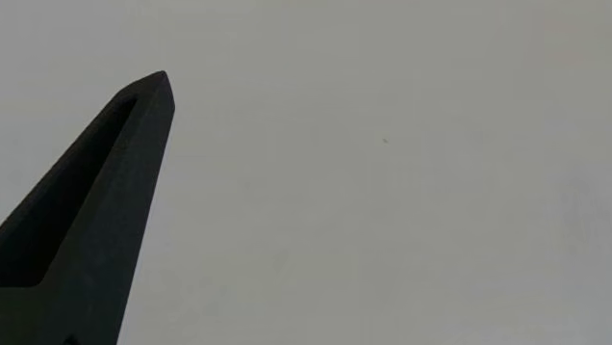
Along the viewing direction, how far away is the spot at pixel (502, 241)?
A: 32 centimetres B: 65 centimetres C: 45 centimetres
A
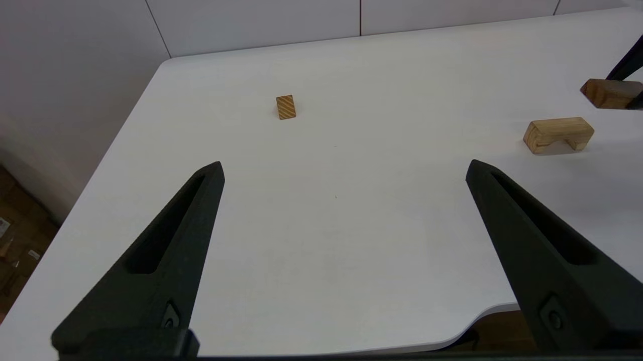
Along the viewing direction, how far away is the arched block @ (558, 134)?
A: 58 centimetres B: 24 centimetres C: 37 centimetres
C
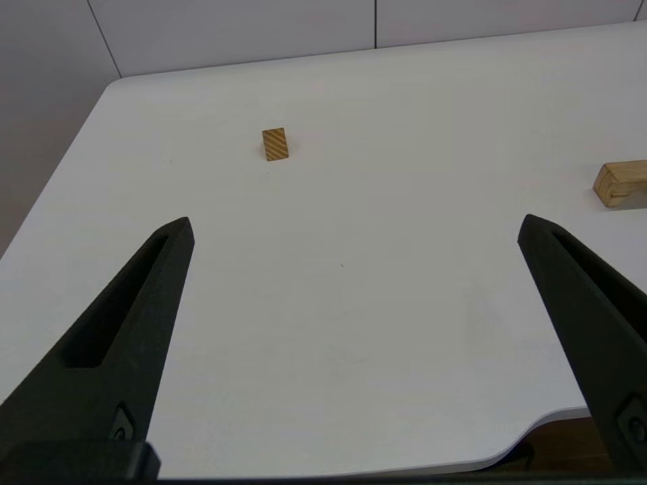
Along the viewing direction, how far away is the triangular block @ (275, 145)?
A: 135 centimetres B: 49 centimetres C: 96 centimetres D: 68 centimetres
B
